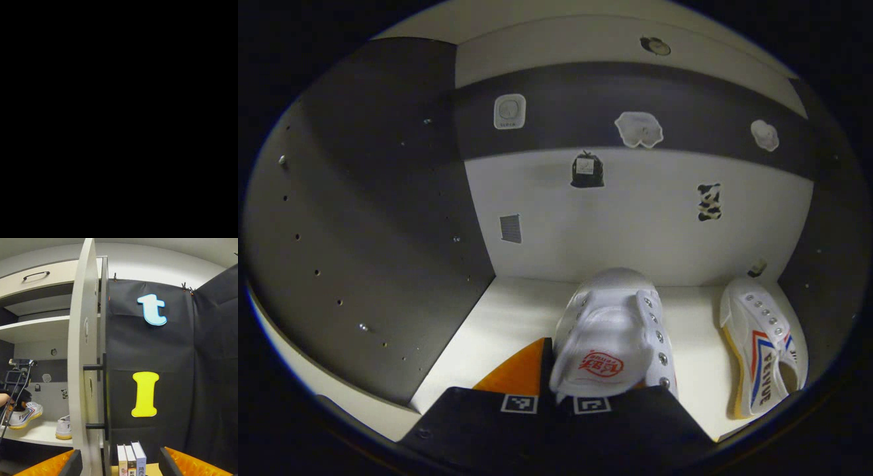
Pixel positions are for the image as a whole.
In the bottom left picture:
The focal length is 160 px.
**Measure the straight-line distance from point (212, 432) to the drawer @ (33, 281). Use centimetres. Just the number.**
128.0

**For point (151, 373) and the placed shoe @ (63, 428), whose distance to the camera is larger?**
point (151, 373)

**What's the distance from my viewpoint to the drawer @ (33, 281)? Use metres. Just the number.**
0.499

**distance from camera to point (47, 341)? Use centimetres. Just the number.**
78.1

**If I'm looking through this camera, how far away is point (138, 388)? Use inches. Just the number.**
38.7

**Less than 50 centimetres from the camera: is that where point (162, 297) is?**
No

